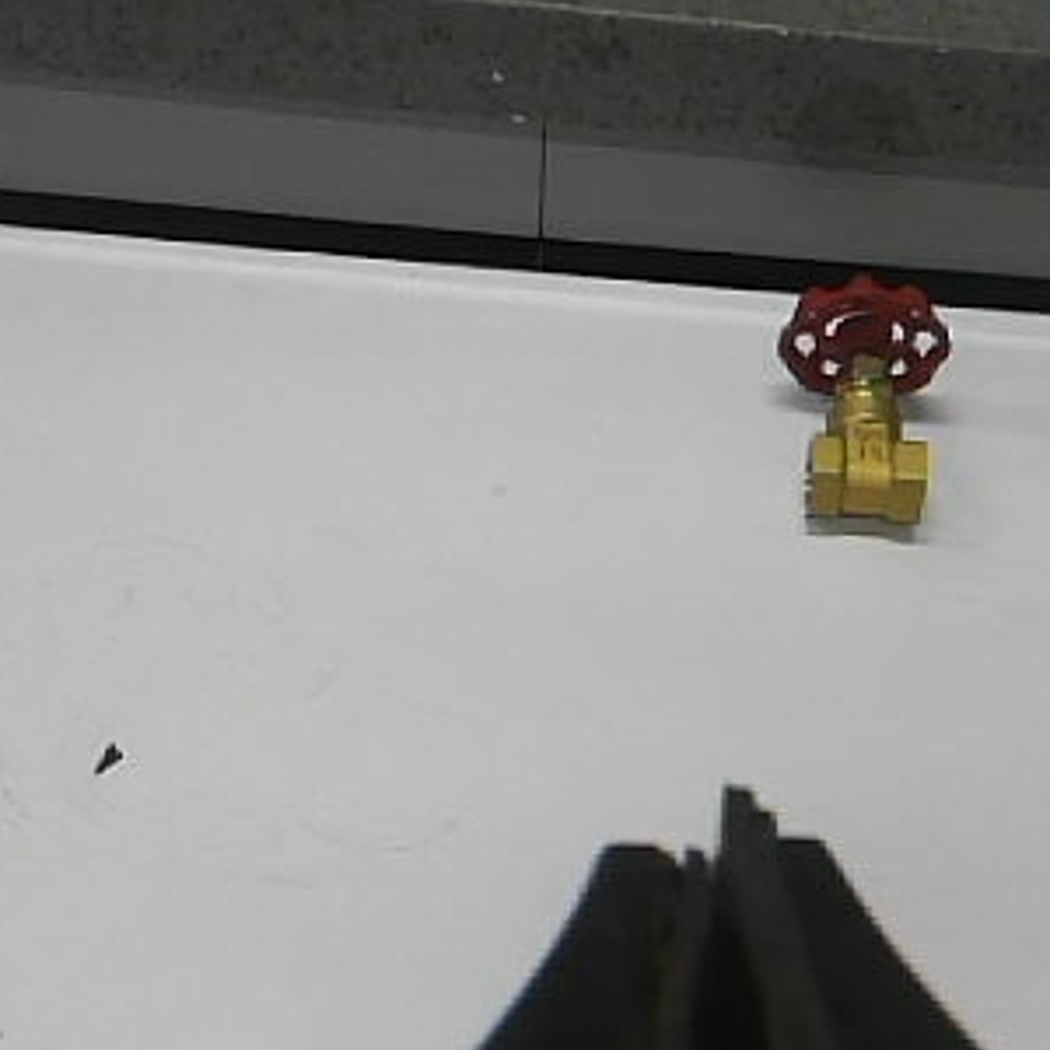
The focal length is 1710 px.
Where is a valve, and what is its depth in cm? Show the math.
Position in the image: (862, 341)
Opposite edges: (836, 516), (875, 281)
Apparent size = sqrt((875 - 836)^2 + (516 - 281)^2) = 238 px
Real size ≈ 7.3 cm
Distance = focal length * real size / apparent size = 1710 * 7.3 / 238 = 52.4 cm
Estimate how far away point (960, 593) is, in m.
0.49
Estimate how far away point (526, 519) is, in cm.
49.6
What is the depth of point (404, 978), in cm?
38.0
